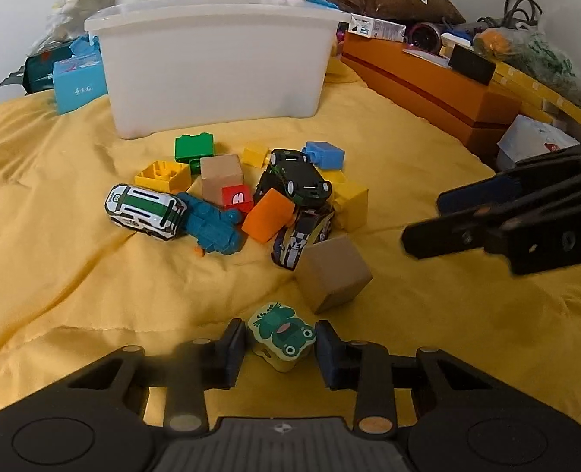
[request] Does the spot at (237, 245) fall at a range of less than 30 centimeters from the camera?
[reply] yes
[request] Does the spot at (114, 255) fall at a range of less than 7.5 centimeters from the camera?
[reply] no
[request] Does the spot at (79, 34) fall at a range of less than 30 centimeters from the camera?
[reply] no
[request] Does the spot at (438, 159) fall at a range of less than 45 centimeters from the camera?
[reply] yes
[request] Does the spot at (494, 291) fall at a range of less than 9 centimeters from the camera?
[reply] no
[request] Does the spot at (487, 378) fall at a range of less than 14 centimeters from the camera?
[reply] yes
